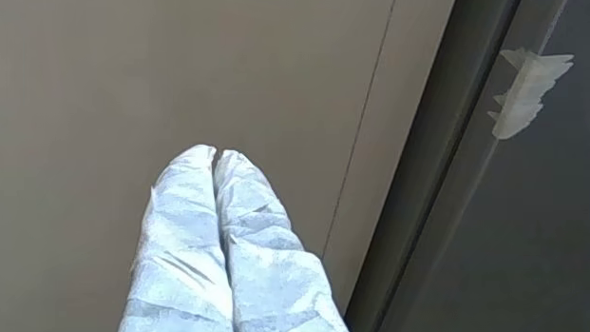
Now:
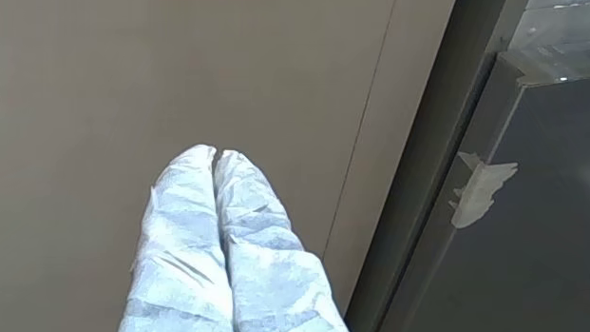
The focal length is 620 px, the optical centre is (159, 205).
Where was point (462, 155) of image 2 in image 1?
[504, 56]
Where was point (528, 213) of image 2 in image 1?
[579, 125]
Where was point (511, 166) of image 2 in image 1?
[566, 59]
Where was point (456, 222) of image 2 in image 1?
[498, 133]
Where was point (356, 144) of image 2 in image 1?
[384, 46]
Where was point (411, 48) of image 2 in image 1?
out of view
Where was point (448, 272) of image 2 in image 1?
[485, 198]
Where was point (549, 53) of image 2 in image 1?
out of view
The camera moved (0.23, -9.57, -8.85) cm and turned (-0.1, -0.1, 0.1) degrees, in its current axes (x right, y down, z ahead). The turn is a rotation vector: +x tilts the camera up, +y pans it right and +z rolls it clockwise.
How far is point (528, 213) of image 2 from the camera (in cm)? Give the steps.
Same point in image 1: (579, 125)
Lens distortion: small
With the camera's turn undone = (579, 125) rotated by (0.1, 0.1, -0.1) degrees = (581, 123)
Disparity in y = 123 - 213 = -90 px
Pixels from centre = 123 - 205 = -82 px
Depth = (focal length * move down - pixels from centre * move ahead) / disparity = (620 * (-9.57) - (-82) * (-8.85)) / (-90) = (-5933.4 - 725.7) / (-90) = -6659.1 / (-90) = 74.0 cm
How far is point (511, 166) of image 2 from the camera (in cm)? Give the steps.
Same point in image 1: (566, 59)
Lens distortion: small
With the camera's turn undone = (566, 59) rotated by (0.1, 0.1, -0.1) degrees = (567, 57)
Disparity in y = 57 - 166 = -109 px
Pixels from centre = 57 - 205 = -148 px
Depth = (focal length * move down - pixels from centre * move ahead) / disparity = (620 * (-9.57) - (-148) * (-8.85)) / (-109) = (-5933.4 - 1309.8) / (-109) = -7243.2 / (-109) = 66.5 cm
